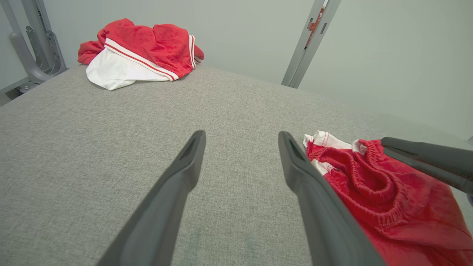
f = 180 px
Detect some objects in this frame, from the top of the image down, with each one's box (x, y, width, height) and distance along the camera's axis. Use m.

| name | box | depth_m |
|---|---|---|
| red and white jersey | [78, 18, 126, 72] | 0.333 |
| red and white jersey | [304, 131, 169, 134] | 0.165 |

